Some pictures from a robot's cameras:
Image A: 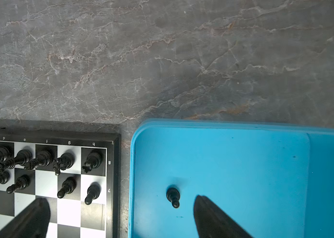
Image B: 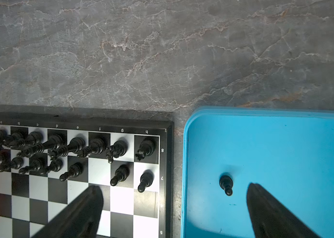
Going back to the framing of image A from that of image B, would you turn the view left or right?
right
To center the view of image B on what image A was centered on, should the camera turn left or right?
right
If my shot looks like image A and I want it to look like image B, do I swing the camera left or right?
left
